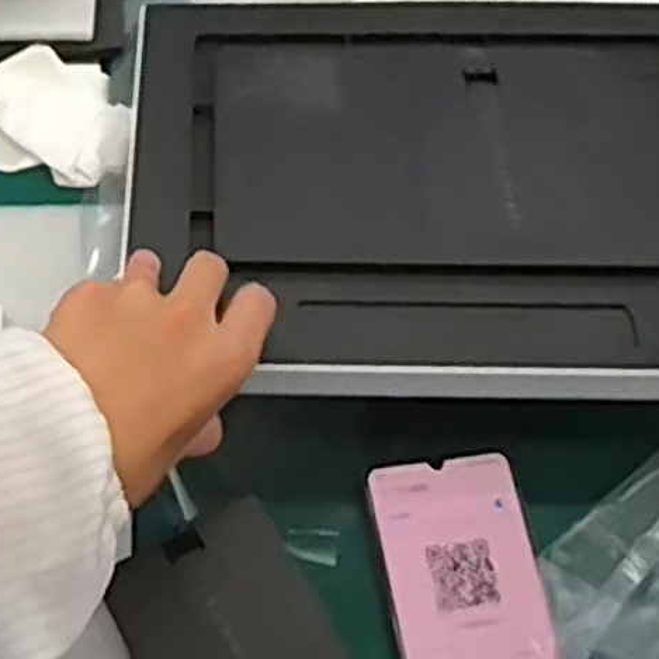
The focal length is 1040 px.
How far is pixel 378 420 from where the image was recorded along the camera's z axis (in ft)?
1.632

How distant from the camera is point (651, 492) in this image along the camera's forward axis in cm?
48.9

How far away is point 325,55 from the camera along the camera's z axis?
55.1cm

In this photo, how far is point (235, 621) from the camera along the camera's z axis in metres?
0.451

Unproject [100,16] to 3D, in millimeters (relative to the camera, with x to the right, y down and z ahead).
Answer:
(-131, -180, 578)

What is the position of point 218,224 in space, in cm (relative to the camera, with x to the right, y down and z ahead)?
(-5.1, -4.8, 47.5)

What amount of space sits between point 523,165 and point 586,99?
0.196ft

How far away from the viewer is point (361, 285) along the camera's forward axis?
0.468 meters

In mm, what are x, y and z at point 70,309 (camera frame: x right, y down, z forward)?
(-94, -7, 369)

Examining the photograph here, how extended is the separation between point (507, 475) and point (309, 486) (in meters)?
0.090

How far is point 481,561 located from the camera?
47.9cm

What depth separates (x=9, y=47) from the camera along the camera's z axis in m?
0.568

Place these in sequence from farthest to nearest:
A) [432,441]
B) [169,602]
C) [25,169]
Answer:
[25,169] → [432,441] → [169,602]

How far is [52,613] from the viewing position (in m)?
0.322

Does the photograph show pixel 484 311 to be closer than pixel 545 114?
Yes

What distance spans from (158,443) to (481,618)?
0.185 meters

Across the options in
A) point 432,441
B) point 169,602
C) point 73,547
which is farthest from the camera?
point 432,441

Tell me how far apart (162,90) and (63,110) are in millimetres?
65

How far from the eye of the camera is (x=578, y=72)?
0.555 meters

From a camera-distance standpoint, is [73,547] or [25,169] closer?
[73,547]

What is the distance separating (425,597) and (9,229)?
0.889ft

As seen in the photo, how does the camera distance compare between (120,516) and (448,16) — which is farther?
(448,16)

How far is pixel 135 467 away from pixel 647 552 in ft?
0.785
